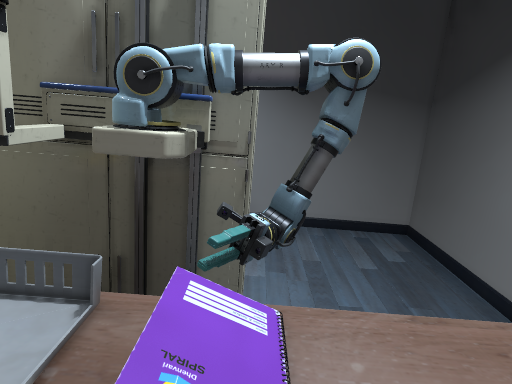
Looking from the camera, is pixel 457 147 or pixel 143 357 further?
pixel 457 147

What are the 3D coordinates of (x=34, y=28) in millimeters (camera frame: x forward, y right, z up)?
(829, -535, 395)

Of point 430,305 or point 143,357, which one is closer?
point 143,357

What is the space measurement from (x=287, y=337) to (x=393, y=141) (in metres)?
3.134

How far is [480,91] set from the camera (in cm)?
245.4

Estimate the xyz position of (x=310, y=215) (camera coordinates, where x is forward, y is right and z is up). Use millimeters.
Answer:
(3377, 536, -231)

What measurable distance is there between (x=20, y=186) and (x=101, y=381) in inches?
31.15

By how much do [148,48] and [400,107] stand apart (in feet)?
9.757

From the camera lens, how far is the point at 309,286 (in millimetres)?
2206

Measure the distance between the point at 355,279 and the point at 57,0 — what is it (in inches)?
86.42

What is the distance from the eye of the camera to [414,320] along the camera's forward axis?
466mm

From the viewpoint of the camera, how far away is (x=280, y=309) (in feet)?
1.527

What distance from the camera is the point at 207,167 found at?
0.902 m

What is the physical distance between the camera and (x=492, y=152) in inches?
89.72

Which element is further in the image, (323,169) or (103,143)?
(323,169)

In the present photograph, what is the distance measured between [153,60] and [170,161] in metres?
0.316

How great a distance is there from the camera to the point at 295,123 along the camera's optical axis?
3.180 meters

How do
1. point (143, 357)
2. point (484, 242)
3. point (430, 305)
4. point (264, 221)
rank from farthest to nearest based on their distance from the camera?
point (484, 242) → point (430, 305) → point (264, 221) → point (143, 357)

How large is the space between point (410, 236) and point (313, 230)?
36.91 inches

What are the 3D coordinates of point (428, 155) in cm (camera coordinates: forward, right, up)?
(311.8, 156.6, 33.1)

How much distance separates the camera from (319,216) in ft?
11.086

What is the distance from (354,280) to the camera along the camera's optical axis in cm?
234.0

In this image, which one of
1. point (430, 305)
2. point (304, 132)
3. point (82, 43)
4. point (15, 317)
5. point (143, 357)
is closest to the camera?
point (143, 357)
